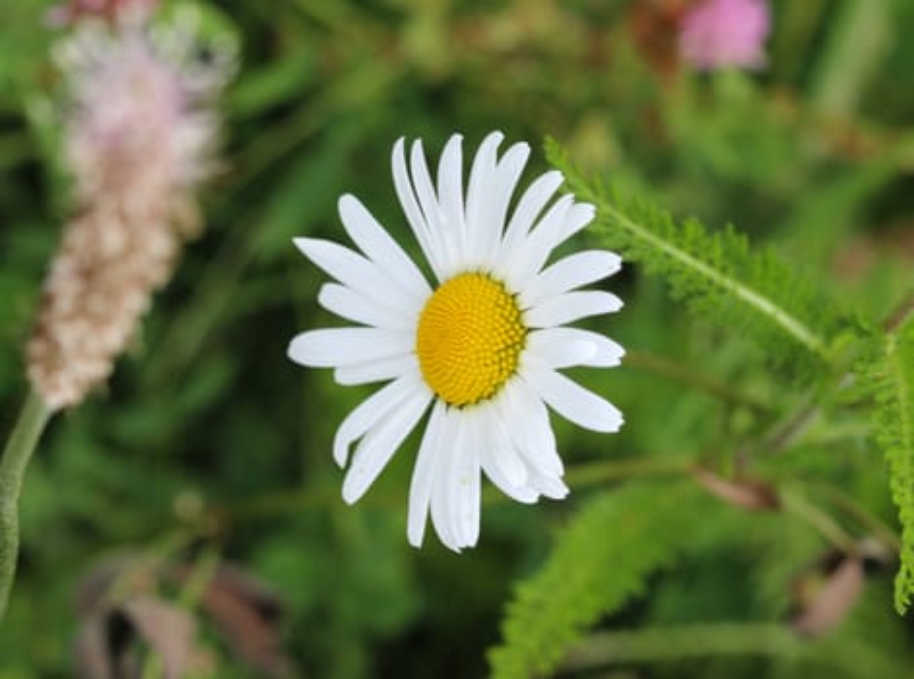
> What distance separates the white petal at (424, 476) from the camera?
0.204 m
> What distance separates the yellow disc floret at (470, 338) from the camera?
0.201 m
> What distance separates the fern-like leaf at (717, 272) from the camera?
0.219 m
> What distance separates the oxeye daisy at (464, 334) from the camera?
0.201 m
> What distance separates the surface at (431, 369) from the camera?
0.206 m
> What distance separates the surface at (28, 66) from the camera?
0.303 m
